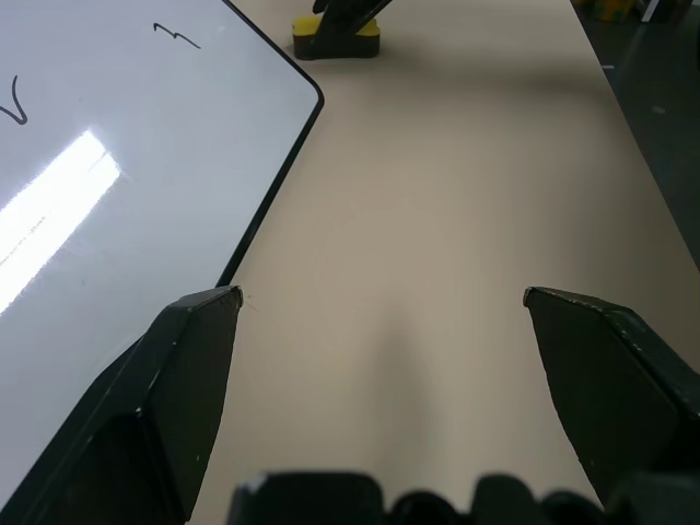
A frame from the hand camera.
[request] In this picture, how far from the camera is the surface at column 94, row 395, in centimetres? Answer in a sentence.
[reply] The surface at column 94, row 395 has a depth from the camera of 6.0 centimetres.
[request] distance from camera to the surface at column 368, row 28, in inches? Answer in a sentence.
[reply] Looking through the camera, the surface at column 368, row 28 is about 12.3 inches away.
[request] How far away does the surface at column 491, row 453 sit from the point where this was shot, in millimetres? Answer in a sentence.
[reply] Looking through the camera, the surface at column 491, row 453 is about 141 millimetres away.
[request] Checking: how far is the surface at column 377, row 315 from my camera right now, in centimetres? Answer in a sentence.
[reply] Looking through the camera, the surface at column 377, row 315 is about 17.7 centimetres away.
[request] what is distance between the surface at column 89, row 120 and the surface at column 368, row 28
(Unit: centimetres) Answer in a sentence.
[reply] From the surface at column 89, row 120 to the surface at column 368, row 28 it is 22.0 centimetres.
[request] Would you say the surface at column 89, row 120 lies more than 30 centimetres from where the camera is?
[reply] no
